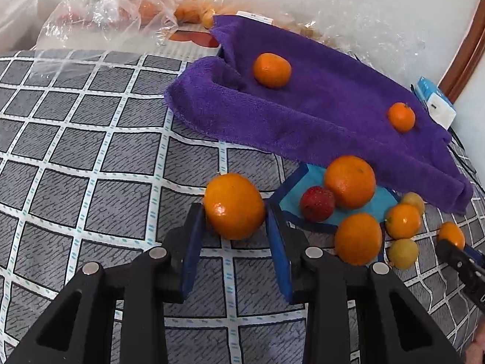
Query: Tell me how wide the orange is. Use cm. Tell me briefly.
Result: 3.0 centimeters
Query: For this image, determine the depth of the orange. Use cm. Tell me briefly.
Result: Depth: 10.4 centimeters.
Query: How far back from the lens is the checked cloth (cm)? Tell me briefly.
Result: It's roughly 12.2 centimeters from the lens.
